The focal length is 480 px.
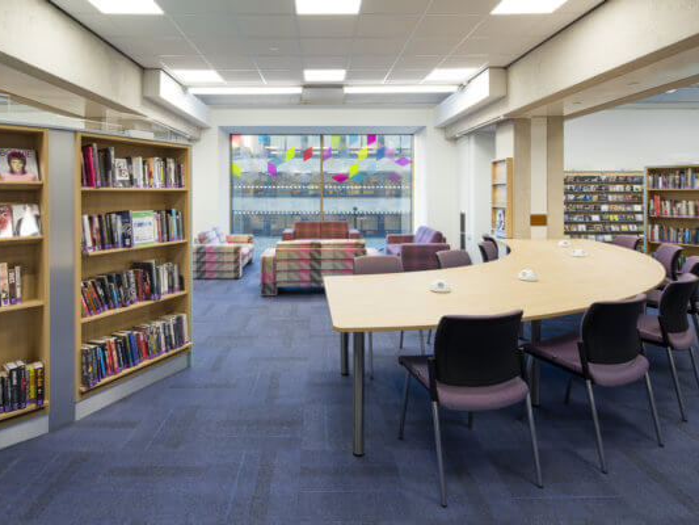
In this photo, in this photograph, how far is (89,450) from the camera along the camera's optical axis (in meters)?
2.80

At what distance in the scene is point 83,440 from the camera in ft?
9.62

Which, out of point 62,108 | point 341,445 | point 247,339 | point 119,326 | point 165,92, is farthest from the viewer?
point 165,92

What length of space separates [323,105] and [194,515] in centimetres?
947

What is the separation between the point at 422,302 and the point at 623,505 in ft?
4.69

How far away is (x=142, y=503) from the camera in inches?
90.6

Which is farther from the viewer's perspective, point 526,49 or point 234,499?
point 526,49

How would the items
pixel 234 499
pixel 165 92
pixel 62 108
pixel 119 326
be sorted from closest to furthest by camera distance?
pixel 234 499 < pixel 119 326 < pixel 62 108 < pixel 165 92

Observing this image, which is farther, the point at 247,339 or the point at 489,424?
the point at 247,339

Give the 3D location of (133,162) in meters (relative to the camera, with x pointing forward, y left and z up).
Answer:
(3.60, 1.60, 0.74)

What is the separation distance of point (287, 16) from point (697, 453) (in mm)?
5304

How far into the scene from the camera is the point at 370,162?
12133mm

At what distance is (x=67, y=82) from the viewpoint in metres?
5.42

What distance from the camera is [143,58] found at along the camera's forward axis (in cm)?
688

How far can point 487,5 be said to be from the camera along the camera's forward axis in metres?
4.97

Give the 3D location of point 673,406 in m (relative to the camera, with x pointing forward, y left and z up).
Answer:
(3.33, -2.26, -1.00)

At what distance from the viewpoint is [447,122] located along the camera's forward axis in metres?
9.89

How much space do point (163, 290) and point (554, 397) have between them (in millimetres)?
3144

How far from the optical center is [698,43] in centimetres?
408

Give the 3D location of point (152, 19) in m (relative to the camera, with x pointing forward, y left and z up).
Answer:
(5.36, 2.17, 2.69)

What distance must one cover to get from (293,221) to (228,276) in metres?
3.82

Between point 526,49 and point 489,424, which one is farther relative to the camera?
point 526,49

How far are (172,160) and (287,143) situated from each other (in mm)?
8341
